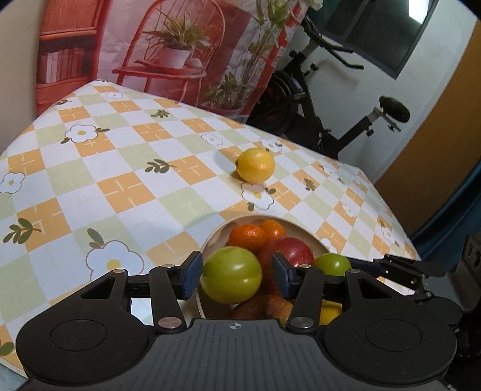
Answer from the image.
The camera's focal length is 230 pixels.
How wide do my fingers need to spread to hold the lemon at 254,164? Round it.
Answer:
I'd say 0.06 m.
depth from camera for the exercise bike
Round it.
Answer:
I'd say 1.40 m.
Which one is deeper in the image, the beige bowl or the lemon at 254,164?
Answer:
Probably the lemon.
